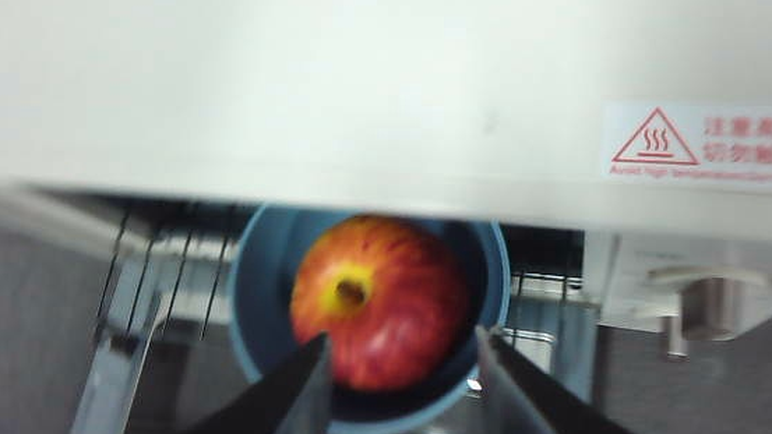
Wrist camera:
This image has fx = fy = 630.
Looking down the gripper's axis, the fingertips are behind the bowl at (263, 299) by 13.1 cm.
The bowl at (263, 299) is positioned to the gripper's left.
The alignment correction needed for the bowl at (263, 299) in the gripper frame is 6.4 cm to the left and 5.7 cm down.
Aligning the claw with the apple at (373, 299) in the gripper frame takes 1.4 cm to the left and 4.0 cm down.
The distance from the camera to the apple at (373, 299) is 24.0 cm.
